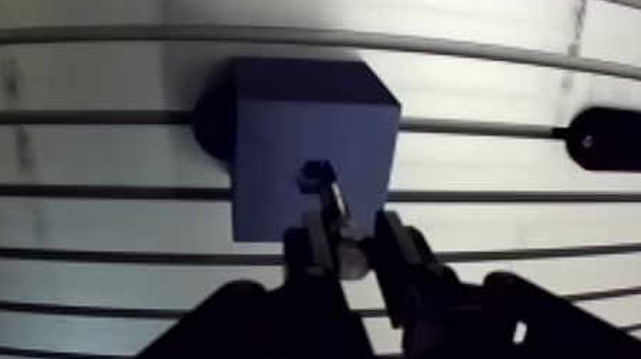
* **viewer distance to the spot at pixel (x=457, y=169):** 356 millimetres
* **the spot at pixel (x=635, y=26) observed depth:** 327 millimetres
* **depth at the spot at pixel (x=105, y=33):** 282 millimetres
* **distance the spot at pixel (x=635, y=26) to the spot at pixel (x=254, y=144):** 277 millimetres
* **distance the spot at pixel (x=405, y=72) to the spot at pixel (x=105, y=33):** 172 millimetres
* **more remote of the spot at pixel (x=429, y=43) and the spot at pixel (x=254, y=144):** The spot at pixel (x=429, y=43)
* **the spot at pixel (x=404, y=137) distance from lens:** 338 millimetres
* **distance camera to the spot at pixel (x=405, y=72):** 318 millimetres
